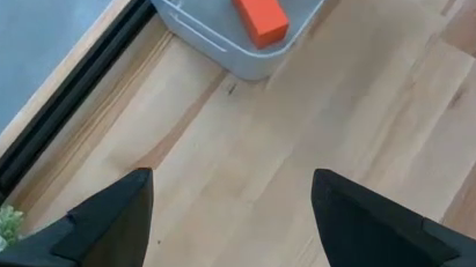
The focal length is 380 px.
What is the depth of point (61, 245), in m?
0.062
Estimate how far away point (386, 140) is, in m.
0.327
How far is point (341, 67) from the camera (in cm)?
34.4
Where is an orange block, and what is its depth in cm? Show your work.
Position in the image: (263, 15)
Opposite edges: (241, 17), (276, 0)
Size in pixels = √((276 − 241)² + (17 − 0)²) = 39 px
True size ≈ 3.4 cm
Depth = focal length × true size / size in pixels = 380 × 3.4 / 39 = 33.1 cm
